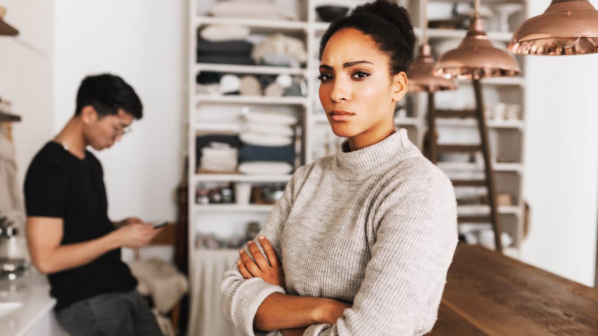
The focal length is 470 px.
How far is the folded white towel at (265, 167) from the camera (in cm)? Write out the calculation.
Opposite edges: (238, 167), (292, 168)
Physical span ~ 39.1 cm
Apparent span = sqrt((292 - 238)**2 + (168 - 167)**2) = 54 px
Depth = focal length * physical span / apparent span = 470 * 39.1 / 54 = 340.3 cm
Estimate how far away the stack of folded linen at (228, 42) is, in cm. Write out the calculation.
Opposite edges: (196, 45), (253, 45)
Physical span ~ 39.3 cm
Apparent span = 253 - 196 = 57 px
Depth = focal length * physical span / apparent span = 470 * 39.3 / 57 = 324.1 cm
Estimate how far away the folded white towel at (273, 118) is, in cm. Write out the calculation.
Opposite edges: (241, 116), (297, 120)
Physical span ~ 40.1 cm
Apparent span = sqrt((297 - 241)**2 + (120 - 116)**2) = 56 px
Depth = focal length * physical span / apparent span = 470 * 40.1 / 56 = 336.6 cm
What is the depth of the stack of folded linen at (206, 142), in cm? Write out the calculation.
Opposite edges: (195, 144), (241, 144)
Physical span ~ 32.9 cm
Apparent span = 241 - 195 = 46 px
Depth = focal length * physical span / apparent span = 470 * 32.9 / 46 = 336.2 cm
